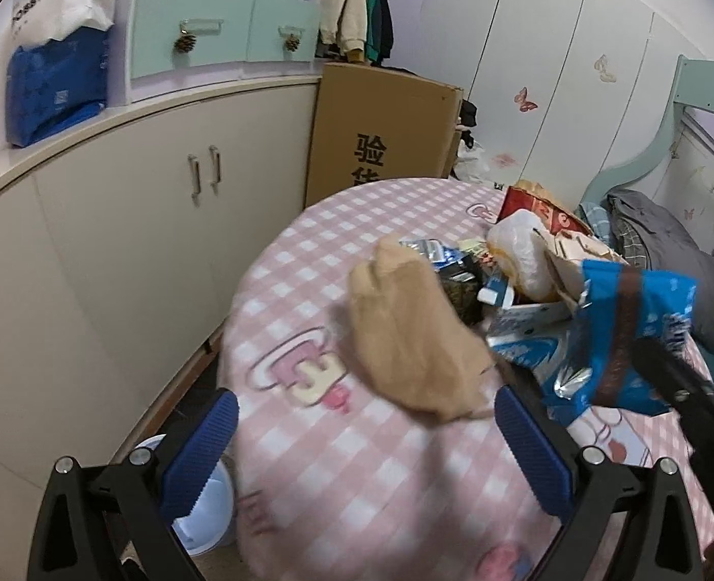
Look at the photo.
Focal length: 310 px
Query: What is the range offset of the spot at (130, 416) behind the spot at (578, 278), in cm?
Result: 45.3 cm
Query: what depth is the spot at (495, 51) at
Give it in cm.
Result: 108.5 cm
Query: For my depth test, please say which of the spot at (141, 102) and the spot at (401, 274) is the farther object.
Result: The spot at (141, 102)
Query: Ranking the spot at (547, 337) and the spot at (186, 188) by distance from the camera, which comes out farther?
Result: The spot at (186, 188)
Query: Please estimate how far the spot at (578, 278) lies from the spot at (495, 51). Give it in cm.
Result: 158.2 cm
